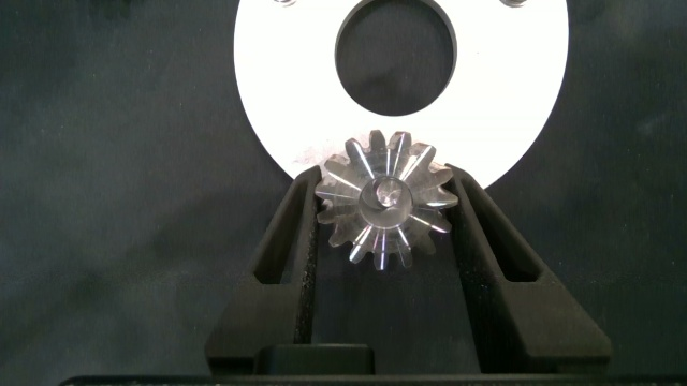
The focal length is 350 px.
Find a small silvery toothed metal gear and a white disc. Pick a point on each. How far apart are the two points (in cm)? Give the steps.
Small silvery toothed metal gear: at (384, 197), depth ≈ 10.2 cm
White disc: at (483, 121), depth ≈ 14.1 cm
Gap in the image plane ≈ 5.4 cm
Depth gap = 14.1 - 10.2 = 3.9 cm
Distance = √(gap in the image plane² + depth gap²) = √(5.4² + 3.9²) = 6.7 cm
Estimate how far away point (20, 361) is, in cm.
19.7
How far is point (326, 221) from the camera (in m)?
0.11
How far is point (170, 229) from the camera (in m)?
0.17
